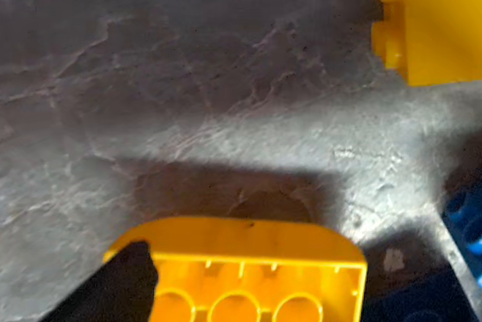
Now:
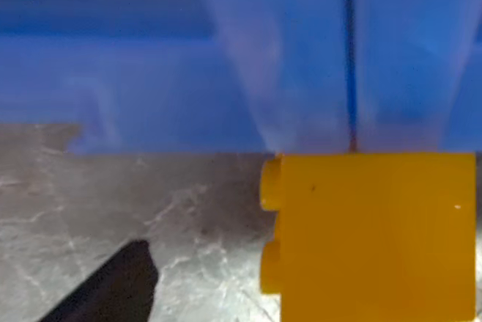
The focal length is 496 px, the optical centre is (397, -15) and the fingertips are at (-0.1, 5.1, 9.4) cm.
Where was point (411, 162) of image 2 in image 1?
out of view
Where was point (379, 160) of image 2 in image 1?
out of view
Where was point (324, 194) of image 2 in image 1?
out of view
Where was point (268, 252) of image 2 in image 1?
[390, 29]
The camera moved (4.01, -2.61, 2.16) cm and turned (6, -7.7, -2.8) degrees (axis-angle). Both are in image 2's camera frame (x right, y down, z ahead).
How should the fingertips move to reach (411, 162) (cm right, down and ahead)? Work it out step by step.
In image 1: out of view, so can't triangulate
Estimated depth ≈ 10.1 cm
Right of the camera ≈ 0.3 cm
Down from the camera ≈ 3.4 cm
From the fingertips = (right, down, depth) - fingertips = (0.3, 3.4, 10.1) - (-0.1, 5.1, 9.4) = (0.4, -1.7, 0.7) cm
If I closed now, would that point be between the fingertips? maybe
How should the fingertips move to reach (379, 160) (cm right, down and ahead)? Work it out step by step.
In image 1: out of view, so can't triangulate
Estimated depth ≈ 10.0 cm
Right of the camera ≈ -0.4 cm
Down from the camera ≈ 3.3 cm
From the fingertips = (right, down, depth) - fingertips = (-0.4, 3.3, 10.0) - (-0.1, 5.1, 9.4) = (-0.3, -1.8, 0.6) cm
If I closed now, would that point be between the fingertips? maybe
